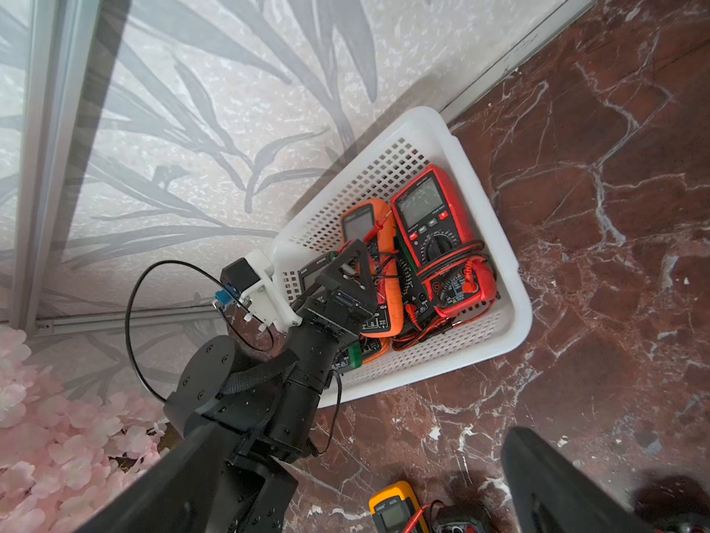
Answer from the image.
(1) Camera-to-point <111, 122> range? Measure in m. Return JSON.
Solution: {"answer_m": 0.321}
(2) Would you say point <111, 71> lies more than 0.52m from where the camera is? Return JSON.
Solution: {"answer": false}
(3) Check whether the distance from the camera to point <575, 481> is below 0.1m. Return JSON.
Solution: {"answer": true}
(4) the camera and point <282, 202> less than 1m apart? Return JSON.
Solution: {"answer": true}
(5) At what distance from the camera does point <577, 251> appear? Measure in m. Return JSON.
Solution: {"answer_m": 0.322}
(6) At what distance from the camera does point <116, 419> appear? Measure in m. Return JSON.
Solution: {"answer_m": 0.468}
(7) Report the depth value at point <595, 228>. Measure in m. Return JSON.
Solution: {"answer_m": 0.313}
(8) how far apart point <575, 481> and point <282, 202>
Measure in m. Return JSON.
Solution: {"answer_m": 0.531}
